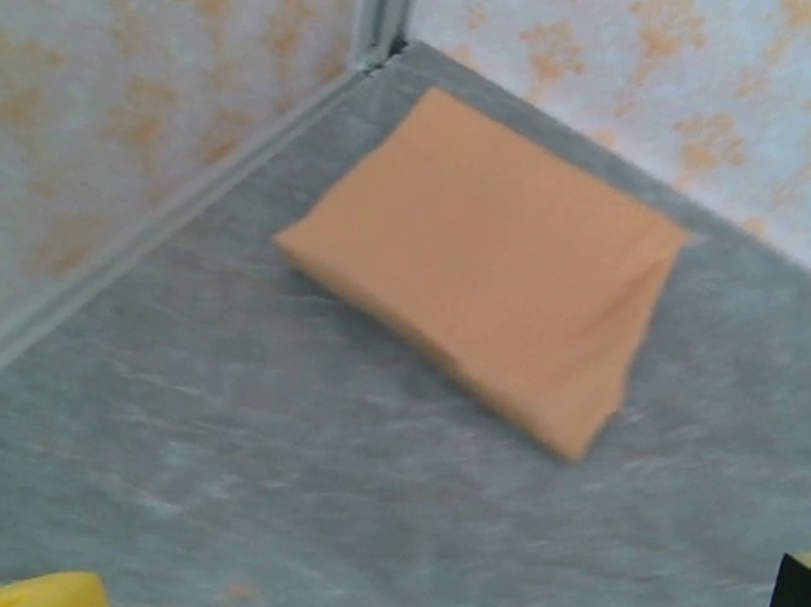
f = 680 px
Input: Is the orange t-shirt @ (481, 281) more than 120 mm in width?
Output: yes
Input: camera to the orange t-shirt @ (481, 281) distance pls
Report lengths in mm.
Output: about 405 mm
